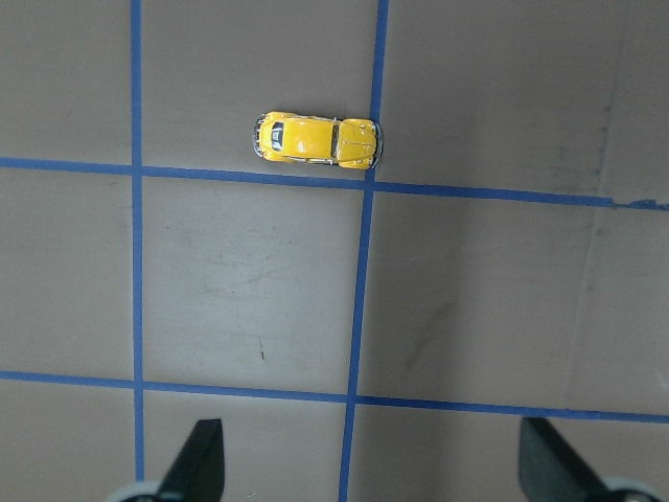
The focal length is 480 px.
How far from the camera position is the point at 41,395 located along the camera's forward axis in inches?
21.75

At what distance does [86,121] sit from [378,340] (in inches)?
15.09

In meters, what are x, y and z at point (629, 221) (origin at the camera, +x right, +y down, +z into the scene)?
(0.306, -0.031, 0.508)

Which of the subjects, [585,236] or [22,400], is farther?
[22,400]

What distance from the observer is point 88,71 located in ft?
1.590

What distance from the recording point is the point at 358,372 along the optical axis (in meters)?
0.543

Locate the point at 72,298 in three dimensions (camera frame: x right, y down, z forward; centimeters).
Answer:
(-29.2, 5.3, 53.0)

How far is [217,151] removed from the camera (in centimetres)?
49.9

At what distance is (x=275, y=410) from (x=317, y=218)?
0.226 m

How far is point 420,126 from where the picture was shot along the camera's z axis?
0.493 metres

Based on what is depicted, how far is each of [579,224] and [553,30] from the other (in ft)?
0.643

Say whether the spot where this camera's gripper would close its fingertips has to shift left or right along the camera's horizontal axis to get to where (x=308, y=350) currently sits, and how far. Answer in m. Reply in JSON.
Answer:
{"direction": "left", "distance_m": 0.045}

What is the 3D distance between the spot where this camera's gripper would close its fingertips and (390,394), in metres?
0.404

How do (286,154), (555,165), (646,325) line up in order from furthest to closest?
(646,325) > (555,165) > (286,154)

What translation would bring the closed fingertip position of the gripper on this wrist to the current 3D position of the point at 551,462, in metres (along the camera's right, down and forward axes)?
(0.043, -0.004, -0.037)

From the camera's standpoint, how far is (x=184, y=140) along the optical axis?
0.497 meters

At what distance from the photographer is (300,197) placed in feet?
1.667

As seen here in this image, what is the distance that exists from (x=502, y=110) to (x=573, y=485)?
438mm

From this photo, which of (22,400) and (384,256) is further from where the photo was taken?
(22,400)

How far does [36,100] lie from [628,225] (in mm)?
627

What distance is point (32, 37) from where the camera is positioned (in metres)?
0.479

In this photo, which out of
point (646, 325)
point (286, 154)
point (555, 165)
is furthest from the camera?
point (646, 325)

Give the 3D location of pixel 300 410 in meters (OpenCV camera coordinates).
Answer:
(-0.044, 0.183, 0.552)

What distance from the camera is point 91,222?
0.513 metres

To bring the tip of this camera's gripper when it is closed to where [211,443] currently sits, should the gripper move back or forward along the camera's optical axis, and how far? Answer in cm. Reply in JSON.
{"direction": "back", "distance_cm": 2.9}

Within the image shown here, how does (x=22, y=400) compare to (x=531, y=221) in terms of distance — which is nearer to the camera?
(x=531, y=221)

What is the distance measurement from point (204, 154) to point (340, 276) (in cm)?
19.1
